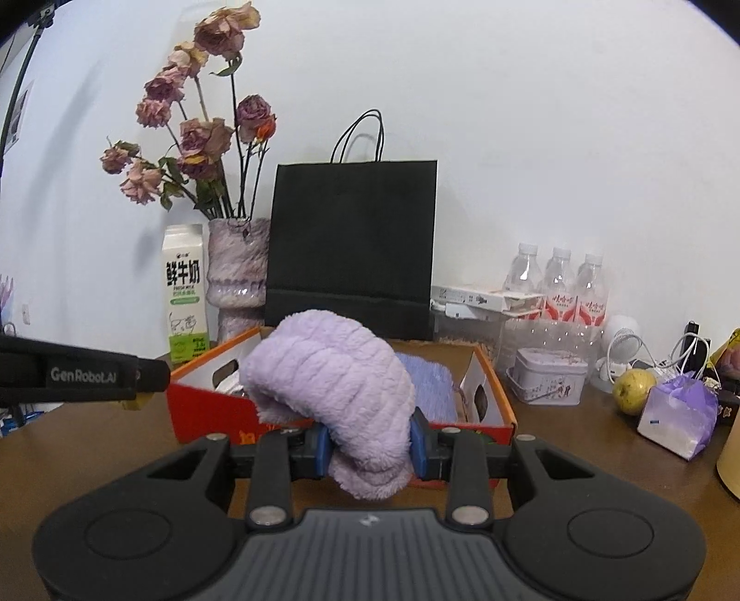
Tell me how far it is between the fluffy purple towel at pixel (333,375) and point (571,162). Give it in millimetres. No need to be exact.
Answer: 595
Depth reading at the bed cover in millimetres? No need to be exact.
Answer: Not found
Length of the straight line joining point (143,372) and point (105,258) in millimetres? No need to be exact.
Answer: 906
Using depth, how far is point (622,122) from point (457,304) in millimetres? No need to be exact.
Answer: 503
